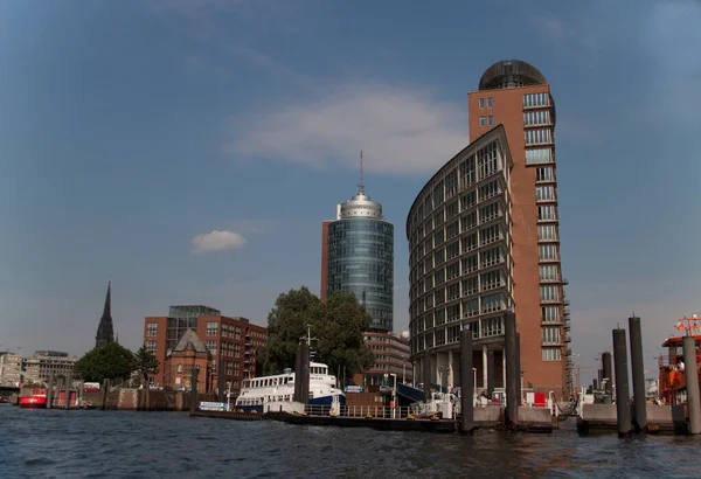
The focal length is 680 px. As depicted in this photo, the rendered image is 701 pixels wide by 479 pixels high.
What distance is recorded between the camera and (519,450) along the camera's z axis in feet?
141

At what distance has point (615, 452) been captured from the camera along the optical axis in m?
43.5

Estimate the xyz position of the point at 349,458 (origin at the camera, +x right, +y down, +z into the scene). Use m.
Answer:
(-0.03, 12.73, 39.75)

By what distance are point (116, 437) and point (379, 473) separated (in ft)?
104

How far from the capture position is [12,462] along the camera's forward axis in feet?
124

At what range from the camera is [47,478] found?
105 ft

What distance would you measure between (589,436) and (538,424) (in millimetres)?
4910

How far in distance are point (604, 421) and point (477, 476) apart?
119 ft

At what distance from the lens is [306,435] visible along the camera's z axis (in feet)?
190

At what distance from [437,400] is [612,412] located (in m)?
16.4

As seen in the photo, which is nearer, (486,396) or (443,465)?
(443,465)

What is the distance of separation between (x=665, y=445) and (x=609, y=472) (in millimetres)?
15911

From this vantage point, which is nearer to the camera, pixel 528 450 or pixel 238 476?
pixel 238 476

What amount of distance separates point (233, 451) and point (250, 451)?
3.70ft

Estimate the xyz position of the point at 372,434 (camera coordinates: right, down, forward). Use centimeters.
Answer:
(185, 1663, 5850)

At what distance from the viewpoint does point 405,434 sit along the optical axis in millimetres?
58312

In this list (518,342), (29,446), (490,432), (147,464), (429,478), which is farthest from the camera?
(518,342)

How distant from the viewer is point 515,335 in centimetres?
6169

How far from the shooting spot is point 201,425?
3007 inches

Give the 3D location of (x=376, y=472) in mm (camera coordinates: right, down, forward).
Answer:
(1294, 11477, 33688)

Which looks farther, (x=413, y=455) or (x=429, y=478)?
(x=413, y=455)

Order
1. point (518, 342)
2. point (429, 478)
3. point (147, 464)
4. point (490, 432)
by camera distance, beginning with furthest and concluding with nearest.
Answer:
1. point (518, 342)
2. point (490, 432)
3. point (147, 464)
4. point (429, 478)

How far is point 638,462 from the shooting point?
38719 millimetres
